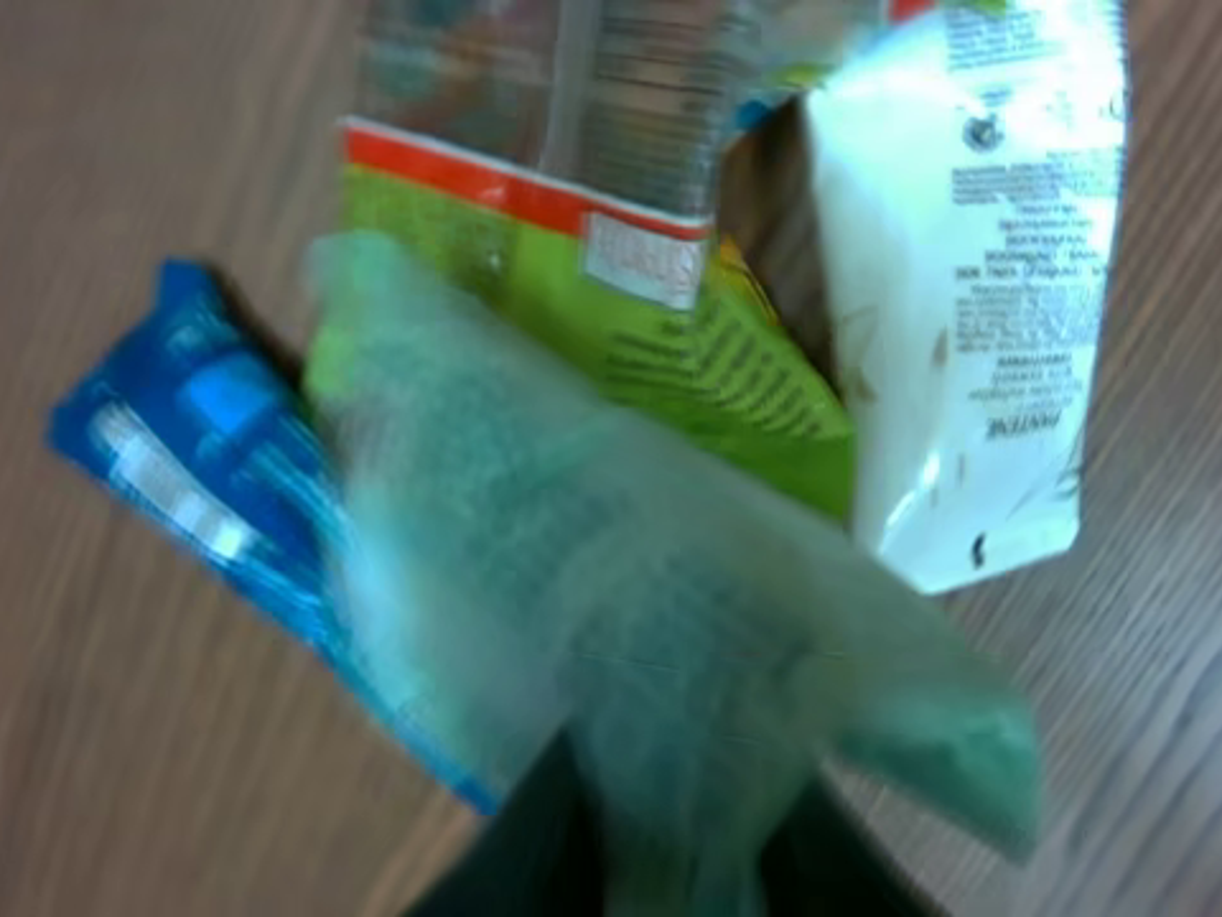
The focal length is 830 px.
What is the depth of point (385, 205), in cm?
19.0
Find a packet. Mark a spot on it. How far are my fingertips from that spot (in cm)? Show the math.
Where the fingertips would meet: pixel (670, 758), depth ≈ 9.5 cm
Packet: pixel (966, 128), depth ≈ 17.4 cm
Ahead = object depth - fingertip depth = 17.4 - 9.5 = 7.9 cm
Right of the fingertips ≈ 6.2 cm
Down from the fingertips ≈ -10.4 cm
Total distance = √(ahead² + right² + down²) = √(7.9² + 6.2² + (-10.4)²) = 14.5 cm
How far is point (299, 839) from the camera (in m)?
0.251
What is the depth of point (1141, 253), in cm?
20.5
